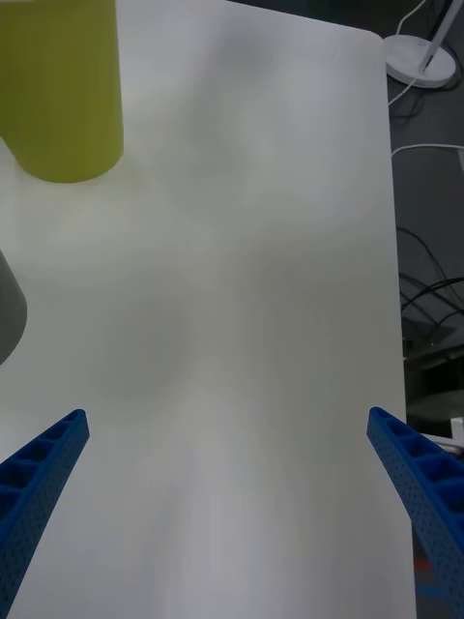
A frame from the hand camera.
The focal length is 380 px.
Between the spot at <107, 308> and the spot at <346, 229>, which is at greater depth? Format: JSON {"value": "spot at <346, 229>"}
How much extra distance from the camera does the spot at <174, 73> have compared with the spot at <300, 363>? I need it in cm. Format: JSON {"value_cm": 24.6}
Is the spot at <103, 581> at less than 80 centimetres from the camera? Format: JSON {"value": true}
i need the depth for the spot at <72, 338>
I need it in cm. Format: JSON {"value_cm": 42.4}
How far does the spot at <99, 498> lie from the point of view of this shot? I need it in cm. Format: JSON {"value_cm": 35.2}
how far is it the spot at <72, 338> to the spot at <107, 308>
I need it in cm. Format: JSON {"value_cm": 5.2}
